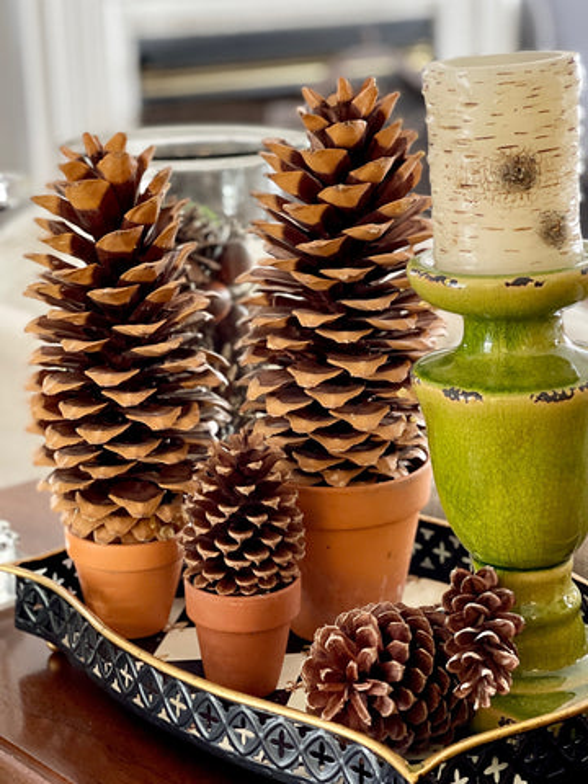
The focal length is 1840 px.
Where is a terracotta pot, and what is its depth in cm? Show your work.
Location: (356, 544)
Edge pixels: (298, 634), (427, 463)
Size in the image = sqrt((427 - 298)^2 + (634 - 463)^2) = 214 px
Actual size ≈ 11.4 cm
Distance from the camera = focal length * actual size / size in the image = 1840 * 11.4 / 214 = 98.0 cm
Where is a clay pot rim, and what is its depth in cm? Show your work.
Location: (368, 484)
Edge pixels: (291, 485), (432, 469)
Size in the image = sqrt((432 - 291)^2 + (485 - 469)^2) = 142 px
Actual size ≈ 7.4 cm
Distance from the camera = focal length * actual size / size in the image = 1840 * 7.4 / 142 = 95.9 cm
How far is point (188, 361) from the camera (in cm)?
96.8
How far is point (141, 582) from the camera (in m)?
0.984
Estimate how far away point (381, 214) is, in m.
0.933
